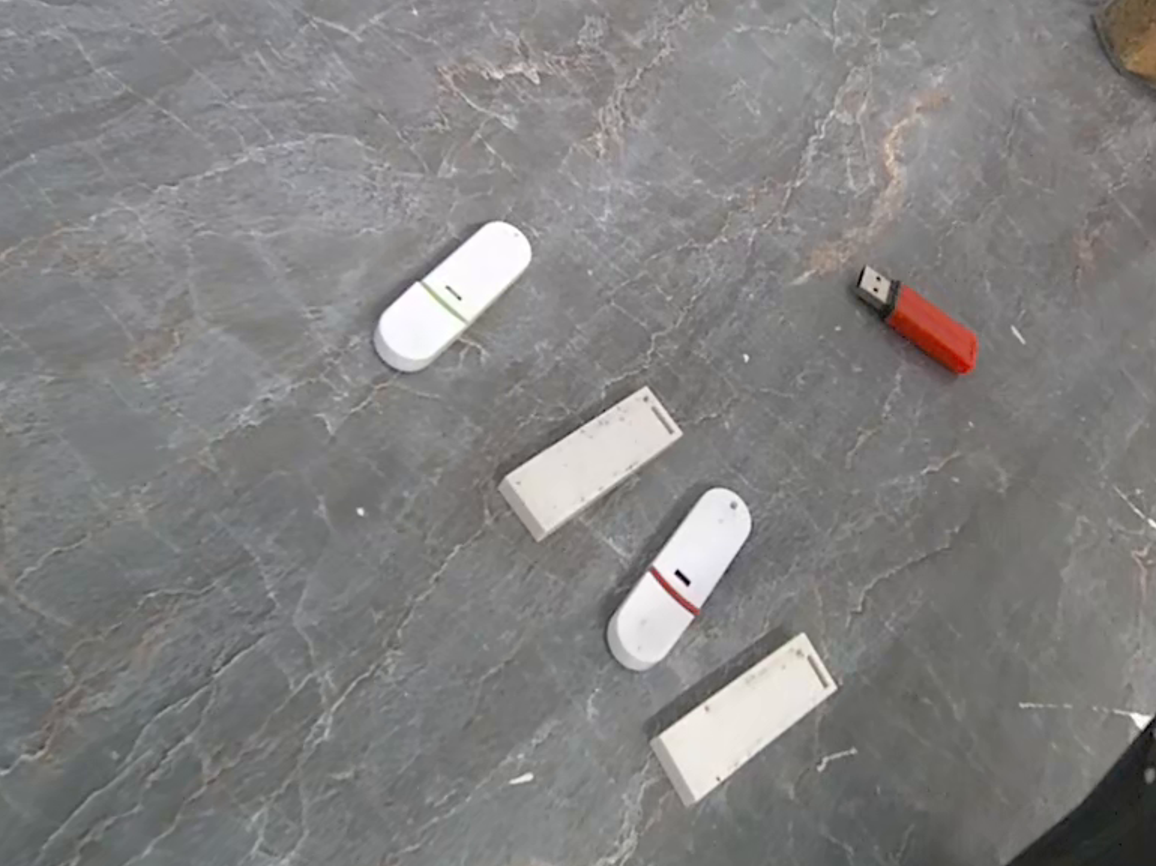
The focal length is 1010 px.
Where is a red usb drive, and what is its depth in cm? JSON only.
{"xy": [940, 335], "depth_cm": 38.3}
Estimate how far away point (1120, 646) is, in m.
0.363
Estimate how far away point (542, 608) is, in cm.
25.9
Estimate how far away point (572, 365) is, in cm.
29.9
